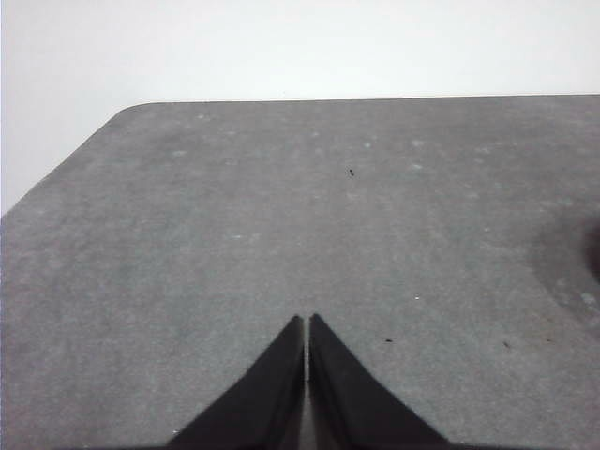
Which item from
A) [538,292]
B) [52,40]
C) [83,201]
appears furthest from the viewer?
[52,40]

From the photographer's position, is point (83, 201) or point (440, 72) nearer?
point (83, 201)

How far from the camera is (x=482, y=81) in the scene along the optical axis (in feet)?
2.26

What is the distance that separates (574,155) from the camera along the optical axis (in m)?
0.51

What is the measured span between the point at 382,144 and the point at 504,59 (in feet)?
0.97

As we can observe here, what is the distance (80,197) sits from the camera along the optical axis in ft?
1.42

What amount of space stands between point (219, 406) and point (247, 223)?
31.6 cm

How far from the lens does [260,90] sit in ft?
2.26

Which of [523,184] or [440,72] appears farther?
[440,72]

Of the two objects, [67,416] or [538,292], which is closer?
[67,416]

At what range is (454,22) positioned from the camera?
0.64 m

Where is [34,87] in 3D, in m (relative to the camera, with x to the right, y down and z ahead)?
(-0.430, -0.217, 0.673)

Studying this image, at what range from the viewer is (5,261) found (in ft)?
1.13

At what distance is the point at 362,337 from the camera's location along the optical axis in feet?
0.90

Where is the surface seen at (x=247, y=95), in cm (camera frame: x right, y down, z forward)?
(-9.6, -21.2, 69.2)

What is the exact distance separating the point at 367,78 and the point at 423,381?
546 mm

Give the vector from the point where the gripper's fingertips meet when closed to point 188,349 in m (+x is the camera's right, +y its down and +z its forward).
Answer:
(-0.075, 0.048, 0.143)

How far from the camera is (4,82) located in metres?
0.67

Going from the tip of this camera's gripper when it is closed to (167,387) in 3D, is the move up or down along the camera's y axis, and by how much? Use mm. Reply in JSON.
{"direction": "down", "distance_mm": 63}

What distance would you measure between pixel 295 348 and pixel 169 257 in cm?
27.0

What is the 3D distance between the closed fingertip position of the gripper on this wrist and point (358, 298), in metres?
0.18

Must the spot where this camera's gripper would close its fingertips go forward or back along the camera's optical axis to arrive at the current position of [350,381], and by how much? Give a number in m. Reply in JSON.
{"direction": "back", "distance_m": 0.039}

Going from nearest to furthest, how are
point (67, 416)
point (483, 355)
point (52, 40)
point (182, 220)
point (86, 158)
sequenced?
1. point (67, 416)
2. point (483, 355)
3. point (182, 220)
4. point (86, 158)
5. point (52, 40)

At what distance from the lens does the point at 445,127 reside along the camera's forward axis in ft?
1.93

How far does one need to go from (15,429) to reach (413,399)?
212 millimetres

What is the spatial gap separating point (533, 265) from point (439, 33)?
453mm

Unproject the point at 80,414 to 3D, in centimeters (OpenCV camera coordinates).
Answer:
(-12.2, 10.2, 23.0)
